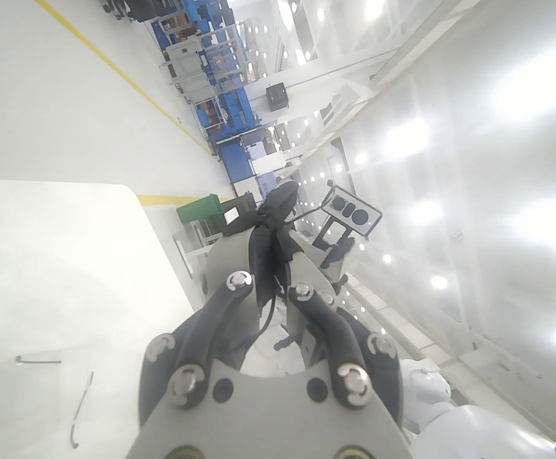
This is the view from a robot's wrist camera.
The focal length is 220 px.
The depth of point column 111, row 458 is 0.3 m.
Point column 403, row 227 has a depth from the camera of 5.2 m.
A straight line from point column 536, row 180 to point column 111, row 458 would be 4.3 m long.
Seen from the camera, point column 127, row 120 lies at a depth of 2.3 m.
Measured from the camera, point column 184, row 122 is 4.4 m away.
